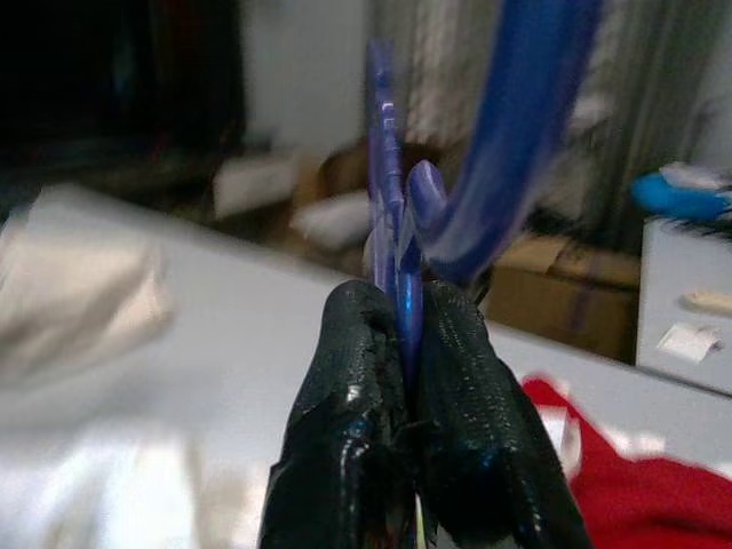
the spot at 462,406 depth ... 6.1 cm
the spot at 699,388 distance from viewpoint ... 53.3 cm
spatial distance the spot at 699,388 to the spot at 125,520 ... 58.6 cm
